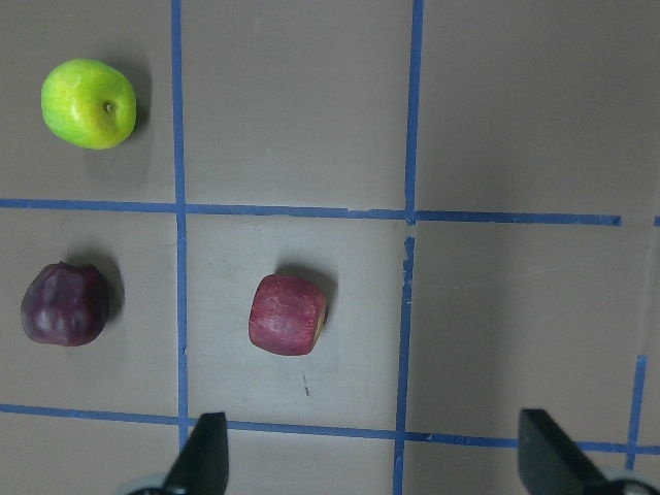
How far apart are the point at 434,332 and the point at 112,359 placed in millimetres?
353

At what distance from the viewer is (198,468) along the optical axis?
117 mm

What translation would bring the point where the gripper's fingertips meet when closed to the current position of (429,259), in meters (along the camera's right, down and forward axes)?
(0.086, -0.047, 0.327)

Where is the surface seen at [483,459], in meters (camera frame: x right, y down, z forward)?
(0.161, 0.225, 0.511)

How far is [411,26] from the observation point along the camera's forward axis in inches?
18.10

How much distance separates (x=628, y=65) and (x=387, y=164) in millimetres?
243

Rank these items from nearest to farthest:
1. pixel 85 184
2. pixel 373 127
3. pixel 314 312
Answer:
pixel 314 312, pixel 373 127, pixel 85 184

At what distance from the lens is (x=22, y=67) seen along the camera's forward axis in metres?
0.496

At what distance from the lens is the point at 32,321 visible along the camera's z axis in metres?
0.457

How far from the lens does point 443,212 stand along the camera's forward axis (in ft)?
1.575

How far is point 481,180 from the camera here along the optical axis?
473 millimetres

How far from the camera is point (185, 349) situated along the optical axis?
0.522m

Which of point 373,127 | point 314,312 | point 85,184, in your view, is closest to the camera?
point 314,312

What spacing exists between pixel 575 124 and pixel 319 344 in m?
0.337

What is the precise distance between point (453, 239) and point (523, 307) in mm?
100

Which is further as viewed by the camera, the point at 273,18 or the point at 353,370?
the point at 353,370

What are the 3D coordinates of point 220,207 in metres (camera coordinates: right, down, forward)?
(-0.117, -0.043, 0.498)

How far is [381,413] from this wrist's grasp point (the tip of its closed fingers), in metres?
0.374

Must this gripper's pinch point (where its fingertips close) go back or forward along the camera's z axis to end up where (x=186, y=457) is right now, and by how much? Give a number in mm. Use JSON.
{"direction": "back", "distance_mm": 41}

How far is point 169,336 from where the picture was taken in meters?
0.522

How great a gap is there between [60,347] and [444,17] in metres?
0.534

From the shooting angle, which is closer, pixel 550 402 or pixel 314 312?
pixel 314 312

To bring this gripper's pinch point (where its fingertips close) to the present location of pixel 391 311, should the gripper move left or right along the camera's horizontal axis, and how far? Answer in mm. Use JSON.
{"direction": "right", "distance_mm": 49}

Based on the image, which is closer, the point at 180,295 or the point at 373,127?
the point at 373,127

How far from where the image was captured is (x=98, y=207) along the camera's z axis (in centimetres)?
50.9

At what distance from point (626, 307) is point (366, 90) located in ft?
1.109

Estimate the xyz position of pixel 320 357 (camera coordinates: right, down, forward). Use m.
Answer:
(-0.013, 0.115, 0.511)
